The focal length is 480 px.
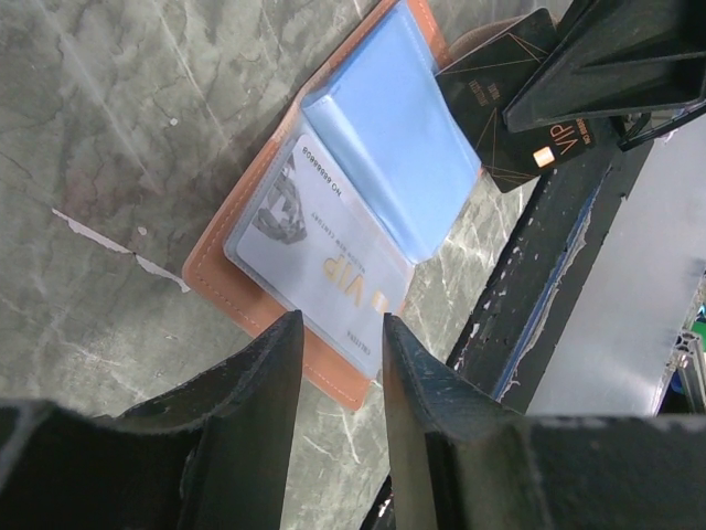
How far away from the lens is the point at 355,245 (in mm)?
195

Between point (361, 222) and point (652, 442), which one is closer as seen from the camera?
point (652, 442)

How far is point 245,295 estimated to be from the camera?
16.0 cm

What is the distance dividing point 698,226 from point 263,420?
2.330 feet

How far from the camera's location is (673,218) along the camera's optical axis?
0.524 m

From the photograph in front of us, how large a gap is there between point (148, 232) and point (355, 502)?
0.190m

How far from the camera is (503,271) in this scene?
12.11 inches

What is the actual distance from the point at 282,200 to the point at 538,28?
0.133 meters

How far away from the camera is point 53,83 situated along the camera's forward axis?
5.14 inches

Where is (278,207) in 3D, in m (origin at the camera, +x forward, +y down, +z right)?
(0.163, -0.020, -0.025)

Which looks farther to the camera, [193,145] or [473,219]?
[473,219]

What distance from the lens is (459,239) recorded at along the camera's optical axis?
268 mm

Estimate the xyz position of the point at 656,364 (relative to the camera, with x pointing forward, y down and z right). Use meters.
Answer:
(0.629, 0.135, 0.411)

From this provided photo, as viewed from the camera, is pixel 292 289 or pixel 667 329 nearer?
pixel 292 289

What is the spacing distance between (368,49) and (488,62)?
0.058 meters

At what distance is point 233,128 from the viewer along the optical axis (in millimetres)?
167

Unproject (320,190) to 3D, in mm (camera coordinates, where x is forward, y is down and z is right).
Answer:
(178, -28, -12)

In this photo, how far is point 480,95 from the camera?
21.7 centimetres

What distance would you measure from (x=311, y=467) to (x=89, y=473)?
21.0cm

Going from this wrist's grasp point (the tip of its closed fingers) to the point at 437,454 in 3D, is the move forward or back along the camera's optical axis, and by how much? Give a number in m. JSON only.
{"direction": "back", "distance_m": 0.103}

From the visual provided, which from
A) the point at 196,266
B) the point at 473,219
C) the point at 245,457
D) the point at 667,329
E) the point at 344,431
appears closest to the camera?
the point at 245,457

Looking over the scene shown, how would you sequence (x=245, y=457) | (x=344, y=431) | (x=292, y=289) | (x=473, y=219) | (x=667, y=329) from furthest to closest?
(x=667, y=329), (x=473, y=219), (x=344, y=431), (x=292, y=289), (x=245, y=457)

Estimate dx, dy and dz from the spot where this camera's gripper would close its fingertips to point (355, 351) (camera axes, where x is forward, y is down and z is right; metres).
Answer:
(0.050, 0.018, 0.005)

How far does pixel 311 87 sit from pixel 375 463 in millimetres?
199

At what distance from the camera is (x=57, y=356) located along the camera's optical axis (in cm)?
14.6

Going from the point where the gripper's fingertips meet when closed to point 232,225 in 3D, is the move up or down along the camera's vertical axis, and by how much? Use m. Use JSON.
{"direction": "up", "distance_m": 0.031}

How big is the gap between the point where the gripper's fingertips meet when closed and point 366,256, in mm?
56
